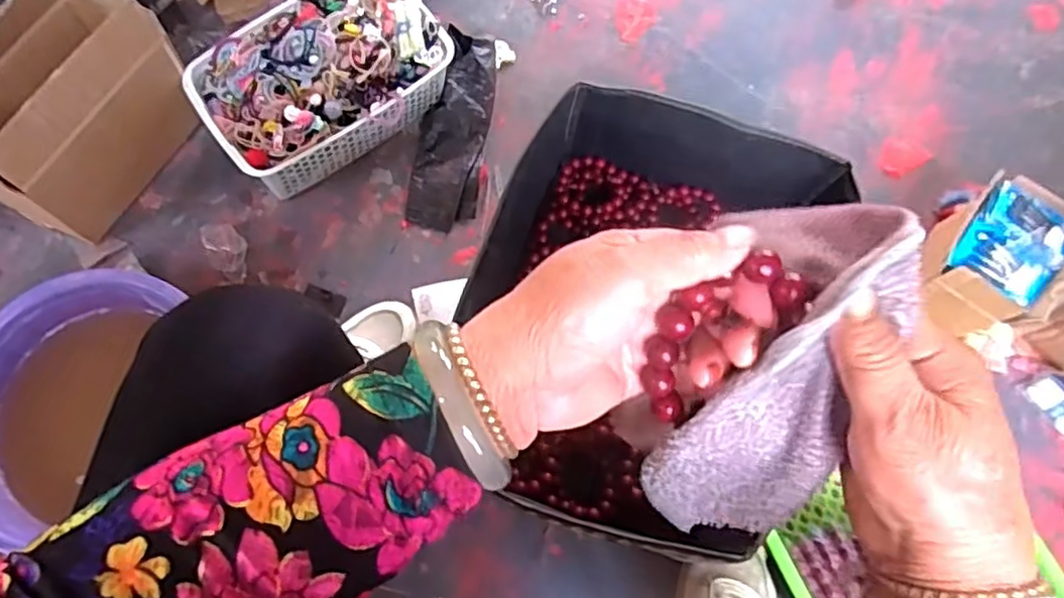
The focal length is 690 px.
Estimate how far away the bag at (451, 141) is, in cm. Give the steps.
Opposite edges: (469, 36), (436, 231)
Physical size ≈ 25.5 cm
Apparent size = √((469 − 436)² + (231 − 36)²) = 198 px
Distance = focal length × physical size / apparent size = 690 × 25.5 / 198 = 88.9 cm
